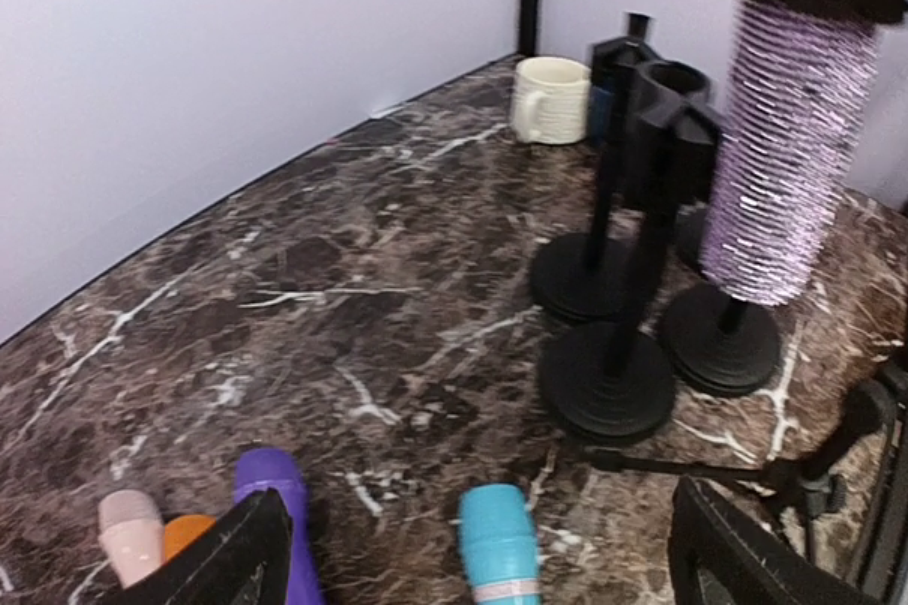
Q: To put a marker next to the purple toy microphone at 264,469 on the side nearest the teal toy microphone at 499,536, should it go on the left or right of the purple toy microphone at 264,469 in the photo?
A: Right
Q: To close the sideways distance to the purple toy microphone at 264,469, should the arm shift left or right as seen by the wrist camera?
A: Left
